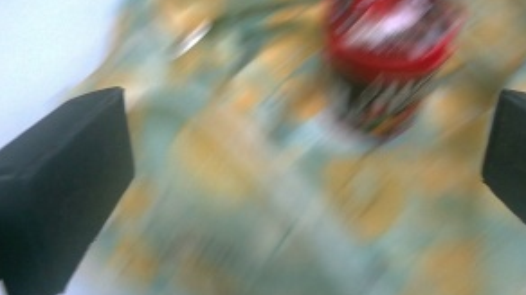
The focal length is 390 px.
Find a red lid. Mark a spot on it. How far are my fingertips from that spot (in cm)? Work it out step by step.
Where the fingertips would meet: at (316, 139), depth ≈ 11.2 cm
Red lid: at (393, 20), depth ≈ 18.8 cm
Forward = object depth − fingertip depth = 18.8 − 11.2 = 7.6 cm
Right of the fingertips ≈ 4.4 cm
Down from the fingertips ≈ -5.3 cm
Straight-line distance = √(forward² + right² + down²) = √(7.6² + 4.4² + (-5.3)²) = 10.3 cm
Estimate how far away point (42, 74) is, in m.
0.28
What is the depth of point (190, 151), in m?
0.17
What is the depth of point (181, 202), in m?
0.17
